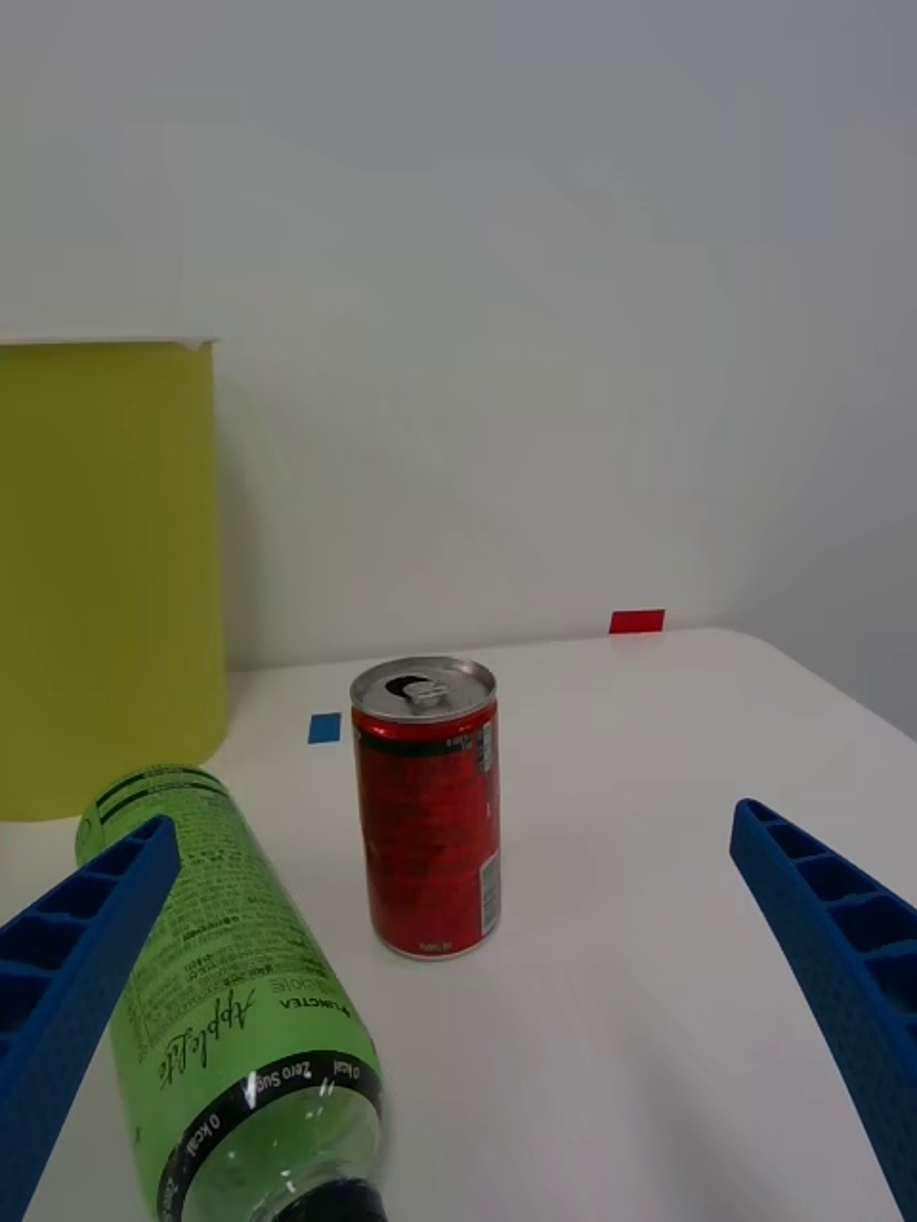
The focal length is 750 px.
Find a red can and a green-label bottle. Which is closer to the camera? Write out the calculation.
Red can: pixel (428, 778), depth ~ 25.0 cm
Green-label bottle: pixel (237, 1062), depth ~ 17.4 cm
Comparison: 17.4 < 25.0
Closer to the camera: green-label bottle
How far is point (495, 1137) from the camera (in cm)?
21.8
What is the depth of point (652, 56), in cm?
45.3
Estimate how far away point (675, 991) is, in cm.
26.5
